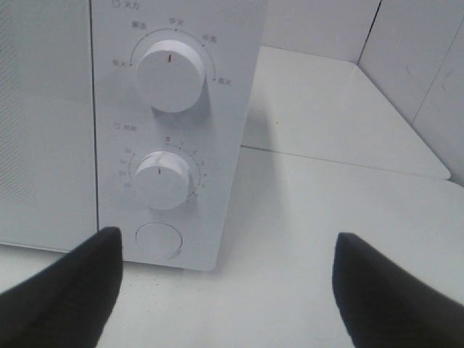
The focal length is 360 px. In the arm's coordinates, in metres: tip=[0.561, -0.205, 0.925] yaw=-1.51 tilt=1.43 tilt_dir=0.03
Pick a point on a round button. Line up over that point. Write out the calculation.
Round button: pixel (159, 240)
Spot straight below the gripper: below the picture
Gap right in the picture ≈ -0.031 m
Gap up in the picture ≈ 0.120 m
Picture right, in the arm's axes = (cos(yaw), sin(yaw)) = (cos(-1.51), sin(-1.51)) = (0.061, -0.998)
Picture up, in the arm's axes = (-sin(yaw), cos(yaw)) = (0.998, 0.061)
Move = gap right × picture right + gap up × picture up = -0.031 × (0.061, -0.998) + 0.120 × (0.998, 0.061) = (0.118, 0.038) m
Goal = tip + move = (0.561, -0.205) + (0.118, 0.038) = (0.679, -0.167) m
Length of the move = √(0.118² + 0.038²) = 0.124 m
Lined up already (within 0.02 m)? 0.124 ≥ 0.02, so no
